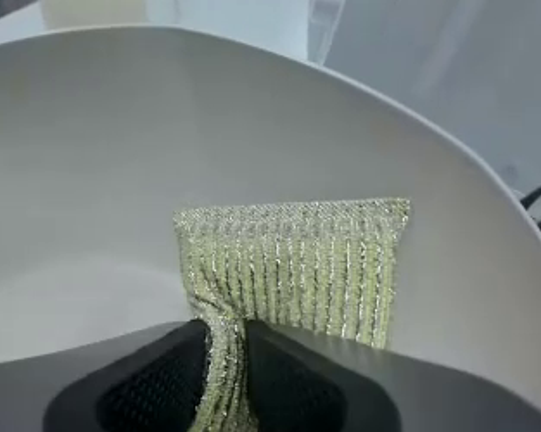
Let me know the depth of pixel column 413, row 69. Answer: 123 millimetres
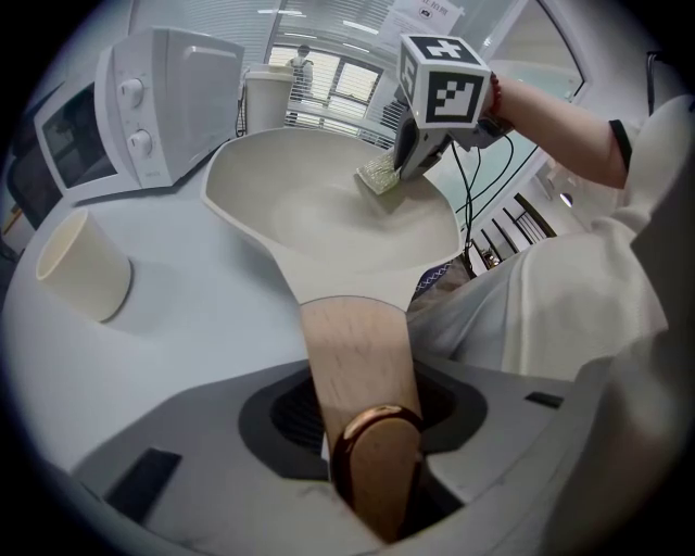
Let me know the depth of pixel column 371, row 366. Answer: 75 millimetres
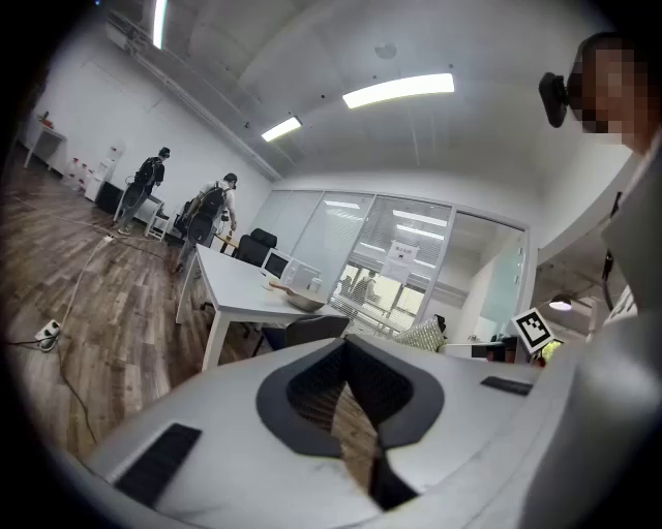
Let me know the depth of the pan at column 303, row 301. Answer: 857 millimetres
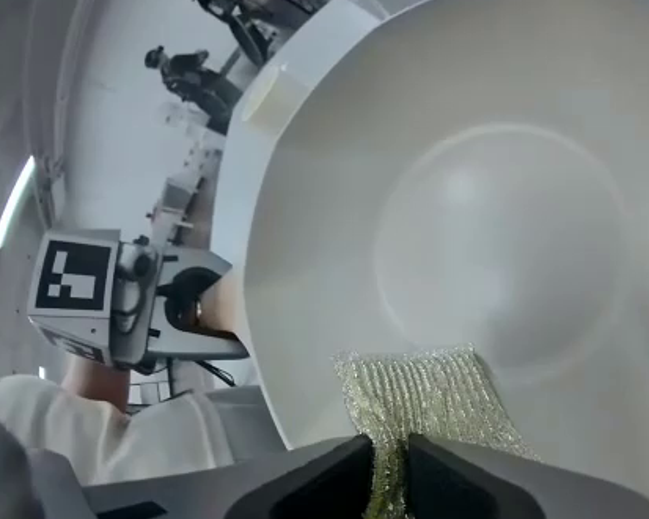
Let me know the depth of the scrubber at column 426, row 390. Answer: 99 millimetres
